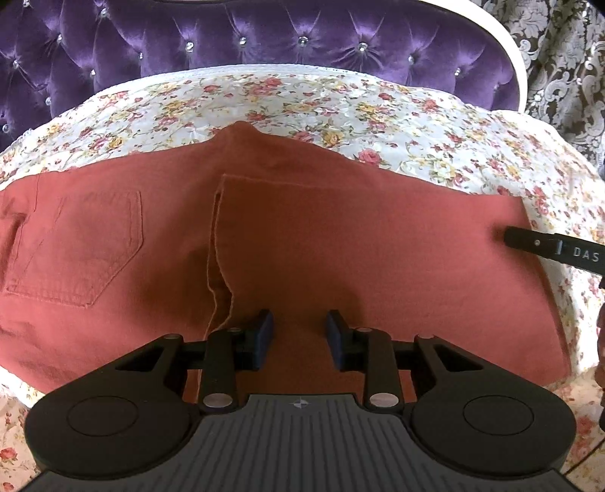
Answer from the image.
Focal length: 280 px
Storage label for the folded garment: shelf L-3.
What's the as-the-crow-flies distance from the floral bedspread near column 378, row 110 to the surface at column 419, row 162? 10.8 centimeters
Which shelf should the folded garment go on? The folded garment should go on shelf L-3.
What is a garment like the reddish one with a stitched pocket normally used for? Wearing as clothing.
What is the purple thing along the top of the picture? It is a tufted, padded headboard with shiny buttons.
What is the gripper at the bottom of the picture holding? Nothing, its jaws are open.
